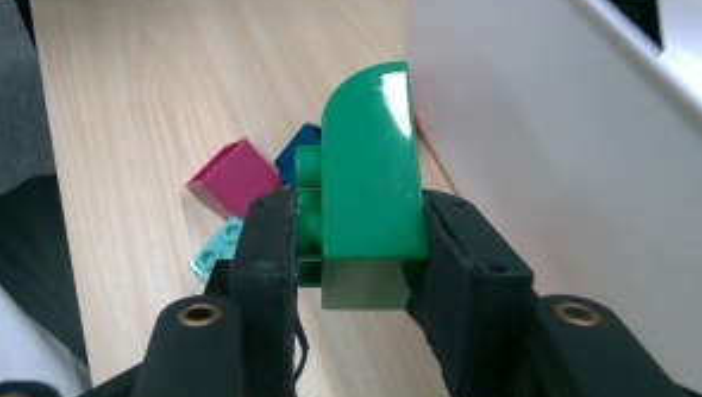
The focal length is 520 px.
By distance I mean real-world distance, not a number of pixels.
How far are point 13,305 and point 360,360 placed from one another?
200 millimetres

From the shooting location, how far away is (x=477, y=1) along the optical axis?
0.550ft

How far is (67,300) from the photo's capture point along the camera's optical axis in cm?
30.6

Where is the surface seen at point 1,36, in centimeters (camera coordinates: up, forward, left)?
(40.8, 122.6, 88.0)

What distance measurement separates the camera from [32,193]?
1.179ft

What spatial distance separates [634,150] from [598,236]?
0.122 feet

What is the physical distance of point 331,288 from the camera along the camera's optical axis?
10.2 centimetres

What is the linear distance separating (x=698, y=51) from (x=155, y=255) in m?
0.31

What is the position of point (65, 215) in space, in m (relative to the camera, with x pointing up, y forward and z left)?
(-0.009, 0.263, 0.152)

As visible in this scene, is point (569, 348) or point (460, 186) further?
point (460, 186)

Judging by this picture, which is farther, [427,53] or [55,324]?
[55,324]

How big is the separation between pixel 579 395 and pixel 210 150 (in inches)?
9.92

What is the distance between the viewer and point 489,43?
0.17 metres

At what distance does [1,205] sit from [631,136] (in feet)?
1.28

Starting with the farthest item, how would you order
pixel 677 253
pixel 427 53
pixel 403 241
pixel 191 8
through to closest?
pixel 191 8, pixel 427 53, pixel 677 253, pixel 403 241

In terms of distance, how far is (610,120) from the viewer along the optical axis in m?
0.13

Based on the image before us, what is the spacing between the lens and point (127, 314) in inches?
9.26

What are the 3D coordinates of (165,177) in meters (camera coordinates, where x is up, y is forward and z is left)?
(0.012, 0.274, 0.101)

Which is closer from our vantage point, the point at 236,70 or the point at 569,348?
the point at 569,348

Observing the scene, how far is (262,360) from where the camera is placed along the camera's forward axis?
2.93 inches

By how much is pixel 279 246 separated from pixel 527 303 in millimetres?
37

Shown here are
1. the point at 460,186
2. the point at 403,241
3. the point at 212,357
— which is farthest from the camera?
the point at 460,186

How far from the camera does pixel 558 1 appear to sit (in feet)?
0.43
